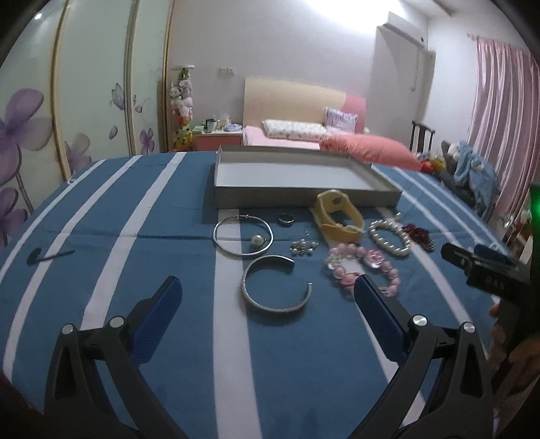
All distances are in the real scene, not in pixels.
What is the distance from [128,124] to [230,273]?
160.3 cm

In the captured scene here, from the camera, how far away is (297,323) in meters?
0.16

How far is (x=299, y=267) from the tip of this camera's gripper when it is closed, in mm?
87

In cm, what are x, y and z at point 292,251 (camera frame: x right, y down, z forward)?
(2.6, 3.4, 22.8)

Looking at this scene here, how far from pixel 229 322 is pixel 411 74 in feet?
11.56

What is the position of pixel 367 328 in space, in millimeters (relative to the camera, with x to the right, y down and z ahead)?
(88, 97, 154)

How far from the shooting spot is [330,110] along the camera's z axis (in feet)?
6.73

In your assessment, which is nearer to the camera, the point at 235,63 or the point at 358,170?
the point at 358,170

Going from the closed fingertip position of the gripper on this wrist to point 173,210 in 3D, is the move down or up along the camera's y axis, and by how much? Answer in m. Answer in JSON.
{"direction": "up", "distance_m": 0.048}

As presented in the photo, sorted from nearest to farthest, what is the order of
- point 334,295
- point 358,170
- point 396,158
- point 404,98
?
point 334,295
point 358,170
point 396,158
point 404,98

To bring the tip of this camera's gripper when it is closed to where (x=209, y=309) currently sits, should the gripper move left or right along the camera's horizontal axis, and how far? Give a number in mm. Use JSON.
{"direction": "left", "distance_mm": 51}

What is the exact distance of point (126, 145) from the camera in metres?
1.21

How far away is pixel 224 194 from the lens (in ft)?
0.89

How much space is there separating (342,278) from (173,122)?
229.5 cm

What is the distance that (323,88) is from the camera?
6.499 ft

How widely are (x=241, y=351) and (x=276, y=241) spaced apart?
0.14 metres

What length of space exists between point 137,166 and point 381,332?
0.51 m

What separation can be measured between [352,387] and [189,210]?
0.28 meters

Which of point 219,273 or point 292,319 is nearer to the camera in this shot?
point 292,319

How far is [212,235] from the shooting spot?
0.24 meters

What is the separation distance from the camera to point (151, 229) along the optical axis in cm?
23.3

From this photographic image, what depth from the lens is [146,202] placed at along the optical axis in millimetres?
282

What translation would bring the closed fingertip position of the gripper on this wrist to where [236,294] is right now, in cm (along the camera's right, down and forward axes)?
(-3.0, 3.2, 4.7)

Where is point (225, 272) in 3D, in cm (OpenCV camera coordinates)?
(-4.3, 5.1, 19.6)

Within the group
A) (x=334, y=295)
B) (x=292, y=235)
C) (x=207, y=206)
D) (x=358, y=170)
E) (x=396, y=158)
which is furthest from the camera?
(x=396, y=158)

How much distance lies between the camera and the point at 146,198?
0.29m
